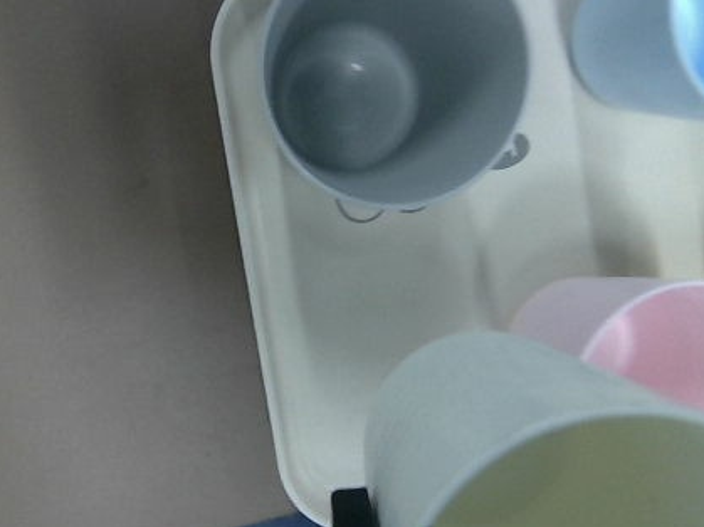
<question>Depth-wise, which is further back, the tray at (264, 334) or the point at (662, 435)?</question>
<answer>the tray at (264, 334)</answer>
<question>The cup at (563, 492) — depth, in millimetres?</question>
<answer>190 mm</answer>
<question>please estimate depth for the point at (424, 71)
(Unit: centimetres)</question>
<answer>27.6 cm</answer>
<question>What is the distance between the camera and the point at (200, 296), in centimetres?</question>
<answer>28.8 cm</answer>
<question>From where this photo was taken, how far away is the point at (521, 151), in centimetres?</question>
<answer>30.3 cm</answer>
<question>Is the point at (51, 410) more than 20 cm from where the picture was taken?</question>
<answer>yes</answer>
